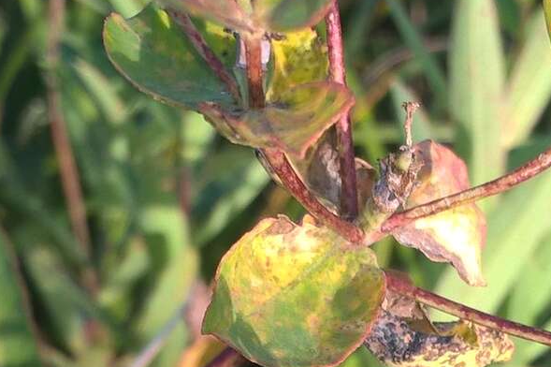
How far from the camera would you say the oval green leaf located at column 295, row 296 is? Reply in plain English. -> About 13.9 cm.
